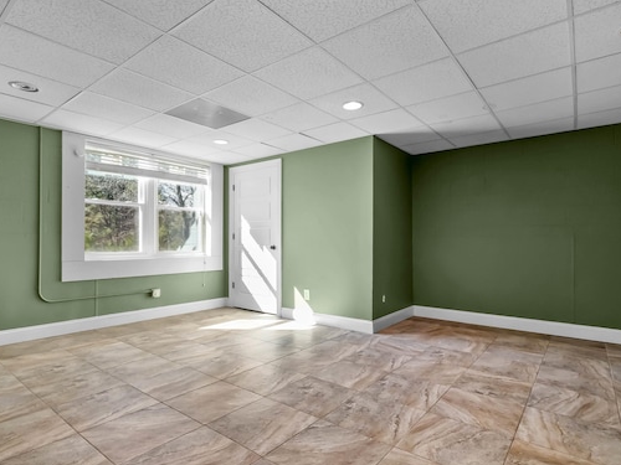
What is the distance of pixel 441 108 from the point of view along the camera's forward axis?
3550 millimetres

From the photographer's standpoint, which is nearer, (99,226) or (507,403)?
(507,403)

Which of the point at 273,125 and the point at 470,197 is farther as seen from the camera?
the point at 470,197

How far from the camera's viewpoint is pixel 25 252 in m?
4.19

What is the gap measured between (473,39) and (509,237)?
314 centimetres

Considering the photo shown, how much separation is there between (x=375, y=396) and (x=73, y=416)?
2.11 m

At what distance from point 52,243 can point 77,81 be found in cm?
229

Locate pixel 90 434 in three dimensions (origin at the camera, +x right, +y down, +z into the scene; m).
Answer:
(-1.35, 1.24, 2.14)

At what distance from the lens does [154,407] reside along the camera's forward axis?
249cm

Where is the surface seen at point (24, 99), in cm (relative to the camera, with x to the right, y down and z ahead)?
(-276, -128, 347)

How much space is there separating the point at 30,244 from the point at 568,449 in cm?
544

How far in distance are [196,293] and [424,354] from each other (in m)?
3.84

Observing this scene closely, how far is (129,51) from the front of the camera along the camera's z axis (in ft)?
8.44

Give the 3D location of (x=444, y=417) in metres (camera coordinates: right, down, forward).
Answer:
(0.90, 1.25, 2.28)

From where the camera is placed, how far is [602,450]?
189 cm

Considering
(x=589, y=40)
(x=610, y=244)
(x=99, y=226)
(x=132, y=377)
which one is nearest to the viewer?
(x=589, y=40)

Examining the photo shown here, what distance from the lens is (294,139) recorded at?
15.3ft

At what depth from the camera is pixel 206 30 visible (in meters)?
2.29

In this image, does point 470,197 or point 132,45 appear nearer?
point 132,45

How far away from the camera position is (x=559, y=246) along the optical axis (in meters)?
4.28

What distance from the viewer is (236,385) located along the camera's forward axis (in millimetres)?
2847

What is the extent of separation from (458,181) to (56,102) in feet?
16.3

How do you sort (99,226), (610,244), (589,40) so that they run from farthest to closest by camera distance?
(99,226) → (610,244) → (589,40)
